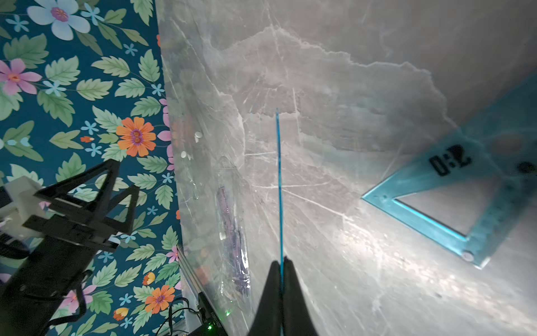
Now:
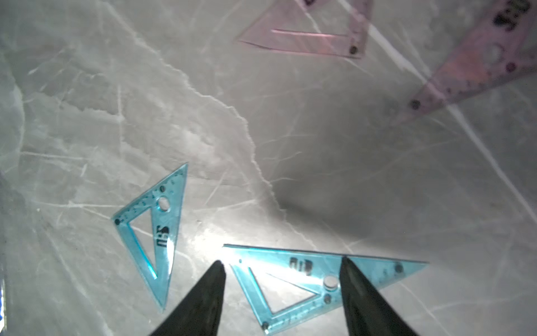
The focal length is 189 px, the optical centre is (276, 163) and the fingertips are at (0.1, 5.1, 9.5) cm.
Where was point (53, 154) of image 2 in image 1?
[260, 152]
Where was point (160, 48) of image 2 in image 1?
[321, 41]
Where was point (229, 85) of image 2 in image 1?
[398, 41]
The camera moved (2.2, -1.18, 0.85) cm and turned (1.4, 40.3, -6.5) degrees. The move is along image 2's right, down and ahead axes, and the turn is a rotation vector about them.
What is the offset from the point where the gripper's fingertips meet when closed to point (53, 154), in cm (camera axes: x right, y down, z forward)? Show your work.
Same point in image 1: (260, 152)
Lens distortion: small
Without the rotation = (260, 152) rotated by (-1.4, -40.3, 6.5) degrees = (89, 141)
Disparity in x = 89 - 53 = 36 px
Pixels from centre = 89 - 276 = -187 px
Depth = (focal length * move right - pixels from centre * move ahead) / disparity = (189 * 2.2 - (-187) * 0.85) / 36 = (415.8 - (-158.95)) / 36 = 574.75 / 36 = 16.0 cm
Right of the camera = (x - centre x) * depth / focal length = (53 - 276) * 16.0 / 189 = -18.9 cm
Down from the camera = (y - centre y) * depth / focal length = (154 - 163) * 16.0 / 189 = -0.8 cm
From the fingertips = (right, down, depth) - fingertips = (-18.9, -0.8, 16.0) - (0.1, 5.1, 9.5) = (-19.0, -5.9, 6.5) cm
Is that point where the fingertips would close? no
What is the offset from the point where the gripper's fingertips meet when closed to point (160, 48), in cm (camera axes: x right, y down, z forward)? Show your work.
Same point in image 1: (321, 41)
Lens distortion: small
Without the rotation = (321, 41) rotated by (-1.4, -40.3, 6.5) degrees = (196, 38)
Disparity in x = 196 - 160 = 36 px
Pixels from centre = 196 - 276 = -80 px
Depth = (focal length * move right - pixels from centre * move ahead) / disparity = (189 * 2.2 - (-80) * 0.85) / 36 = (415.8 - (-68)) / 36 = 483.8 / 36 = 13.4 cm
Right of the camera: about -8.4 cm
Down from the camera: about -7.7 cm
From the fingertips = (right, down, depth) - fingertips = (-8.4, -7.7, 13.4) - (0.1, 5.1, 9.5) = (-8.5, -12.8, 3.9) cm
Is that point where the fingertips would close? no
